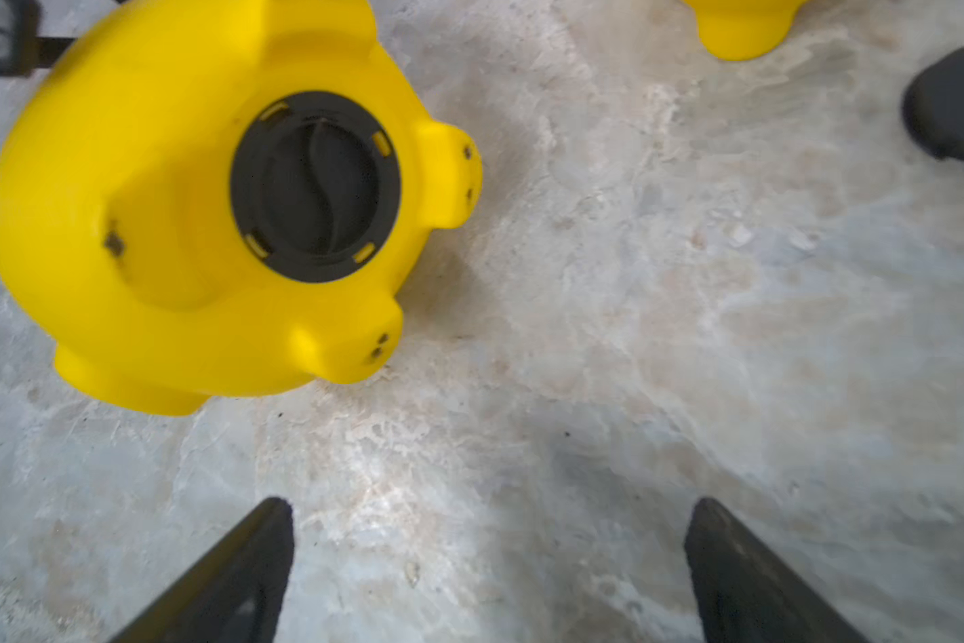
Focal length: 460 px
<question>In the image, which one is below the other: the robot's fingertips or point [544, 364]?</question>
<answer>The robot's fingertips</answer>
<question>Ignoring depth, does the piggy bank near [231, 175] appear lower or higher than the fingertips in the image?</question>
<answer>Higher</answer>
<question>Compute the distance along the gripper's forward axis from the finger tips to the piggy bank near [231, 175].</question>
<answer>Around 3.5cm</answer>
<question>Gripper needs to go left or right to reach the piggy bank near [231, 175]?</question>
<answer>Left</answer>
